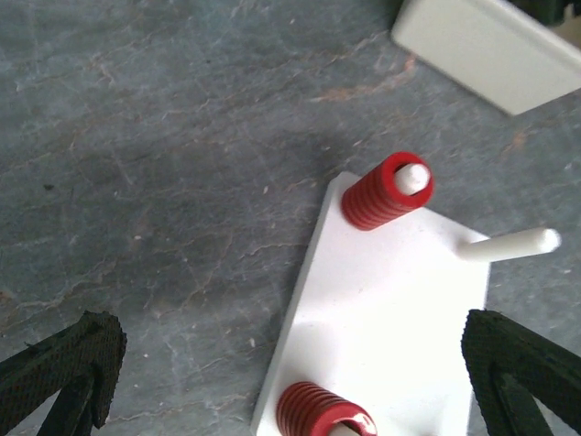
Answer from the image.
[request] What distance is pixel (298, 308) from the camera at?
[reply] 19.8 centimeters.
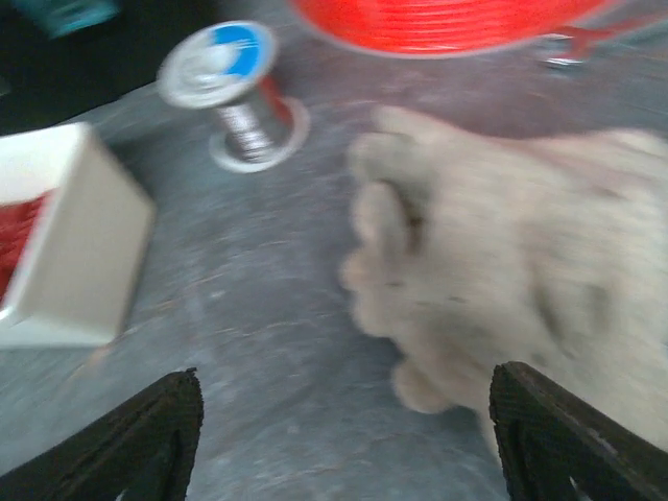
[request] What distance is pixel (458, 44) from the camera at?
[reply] 25.2 centimeters.
